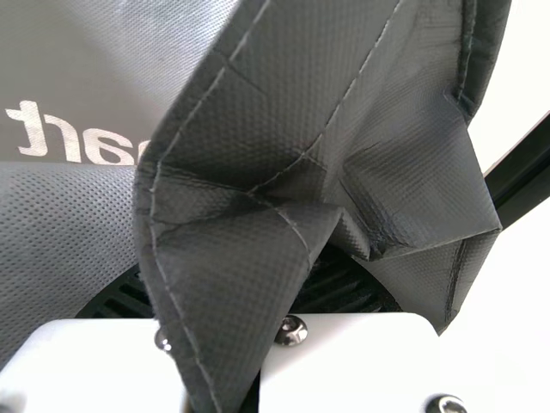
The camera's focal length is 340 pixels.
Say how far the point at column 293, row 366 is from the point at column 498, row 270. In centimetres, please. ~31.0cm.
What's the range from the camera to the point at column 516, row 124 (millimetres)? ~231mm.
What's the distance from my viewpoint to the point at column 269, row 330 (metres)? ~0.063m.
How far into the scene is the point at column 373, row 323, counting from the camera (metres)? ~0.069m.
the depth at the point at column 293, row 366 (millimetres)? ~62mm.
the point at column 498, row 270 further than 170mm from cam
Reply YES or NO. YES.
